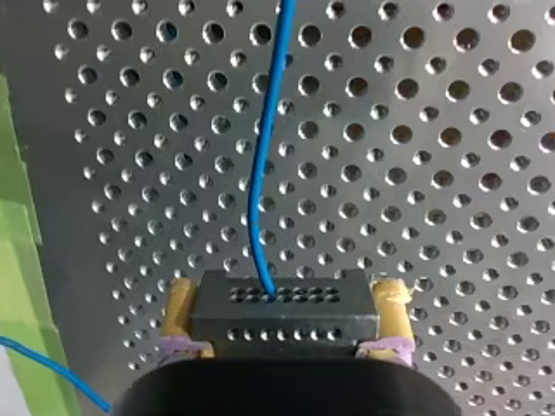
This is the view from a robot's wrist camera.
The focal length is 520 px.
**From the camera, how far is point (391, 18)?**
20.3 centimeters

**What distance separates point (99, 267) from point (413, 156)?**
18.2 centimeters

**Is point (430, 241) nearer the camera than point (99, 267) is? Return a boolean.**
true

**What's the length of the vector from point (391, 18) to point (430, 241)?**
10.5 centimeters

**i need the depth for point (176, 89)**
23.2 centimeters

